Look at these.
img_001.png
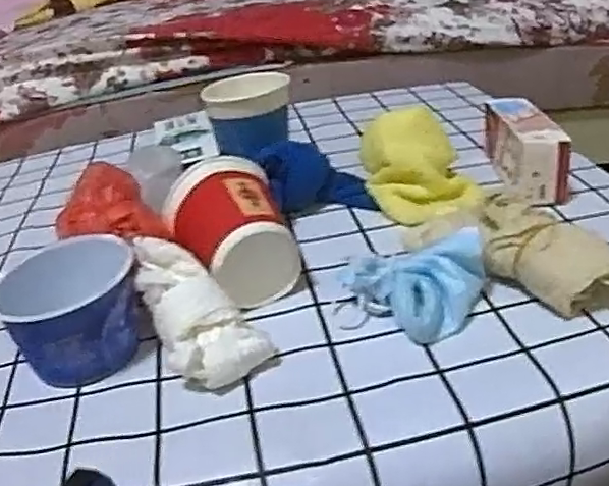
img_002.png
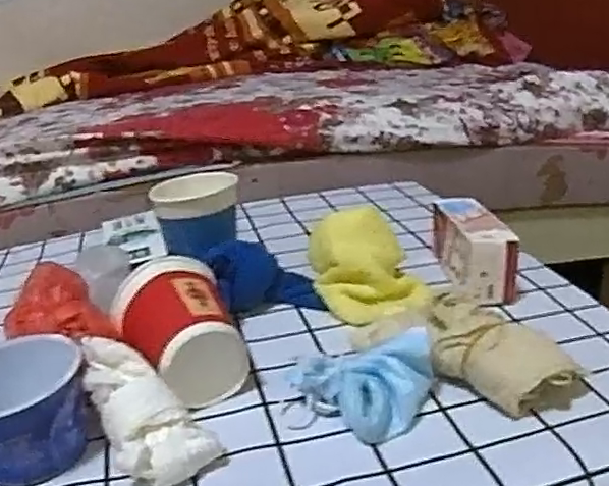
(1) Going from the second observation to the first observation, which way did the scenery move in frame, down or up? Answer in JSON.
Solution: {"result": "up"}
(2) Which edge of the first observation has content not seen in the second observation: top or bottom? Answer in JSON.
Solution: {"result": "bottom"}
